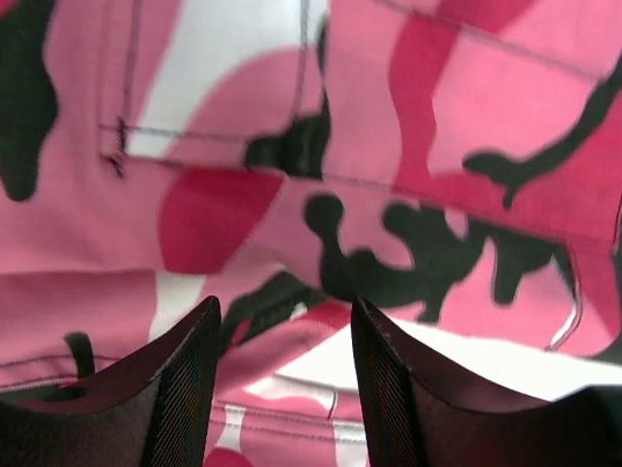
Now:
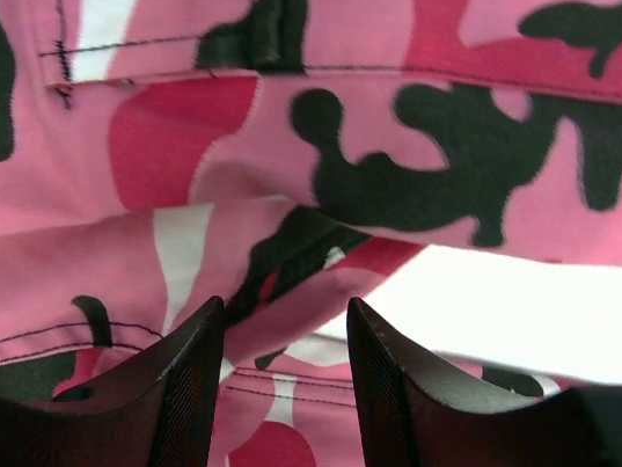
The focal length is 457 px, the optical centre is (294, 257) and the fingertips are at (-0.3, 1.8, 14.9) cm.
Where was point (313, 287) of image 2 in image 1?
[277, 334]
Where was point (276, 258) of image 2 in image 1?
[250, 308]
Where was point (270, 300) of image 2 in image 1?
[241, 342]
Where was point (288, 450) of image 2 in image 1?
out of view
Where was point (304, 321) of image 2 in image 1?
[264, 363]
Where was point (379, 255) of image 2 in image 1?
[335, 313]
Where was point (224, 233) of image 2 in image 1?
[217, 286]
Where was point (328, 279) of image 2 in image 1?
[290, 329]
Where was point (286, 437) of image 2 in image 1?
[234, 462]
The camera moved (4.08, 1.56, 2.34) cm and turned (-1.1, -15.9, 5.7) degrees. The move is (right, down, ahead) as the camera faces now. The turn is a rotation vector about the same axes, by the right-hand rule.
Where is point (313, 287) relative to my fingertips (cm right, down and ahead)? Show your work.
Same point in image 1: (277, 334)
Lens distortion: small
Without the rotation = (277, 334) rotated by (1.1, 15.9, -5.7) degrees = (413, 322)
Shift in x = 413 − 313 = 100 px
Pixels from centre = 413 − 294 = 119 px
Depth = (focal length × move right − pixels from centre × move ahead) ÷ shift = (457 × 4.08 − 119 × 2.34) ÷ 100 = (1864.56 − 278.46) ÷ 100 = 1586.1 ÷ 100 = 15.9 cm
Right of the camera = (x − centre x) × depth ÷ focal length = (313 − 294) × 15.9 ÷ 457 = 0.7 cm
Down from the camera = (y − centre y) × depth ÷ focal length = (287 − 257) × 15.9 ÷ 457 = 1.0 cm
From the fingertips = (right, down, depth) − fingertips = (0.7, 1.0, 15.9) − (-0.3, 1.8, 14.9) = (1.0, -0.8, 1.0) cm
Between the fingers? maybe
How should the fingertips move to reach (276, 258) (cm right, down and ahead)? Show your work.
Same point in image 1: (250, 308)
Lens distortion: small
Without the rotation = (250, 308) rotated by (1.1, 15.9, -5.7) degrees = (383, 297)
Shift in x = 383 − 276 = 107 px
Pixels from centre = 383 − 294 = 89 px
Depth = (focal length × move right − pixels from centre × move ahead) ÷ shift = (457 × 4.08 − 89 × 2.34) ÷ 107 = (1864.56 − 208.26) ÷ 107 = 1656.3 ÷ 107 = 15.5 cm
Right of the camera = (x − centre x) × depth ÷ focal length = (276 − 294) × 15.5 ÷ 457 = -0.6 cm
Down from the camera = (y − centre y) × depth ÷ focal length = (258 − 257) × 15.5 ÷ 457 = 0.0 cm
From the fingertips = (right, down, depth) − fingertips = (-0.6, 0.0, 15.5) − (-0.3, 1.8, 14.9) = (-0.3, -1.8, 0.6) cm
Between the fingers? no
